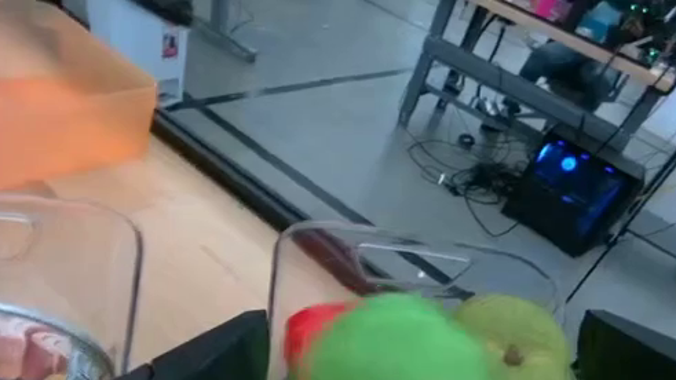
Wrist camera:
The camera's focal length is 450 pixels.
the fruit seen at (x=519, y=331) depth along approach from the jaw tips (meters): 0.098
in-hand camera vertical offset from the gripper axis to the fruit seen at (x=519, y=331) (meters; count down as positive): 0.060
L/R of the fruit seen at (x=519, y=331) w.r.t. gripper: right
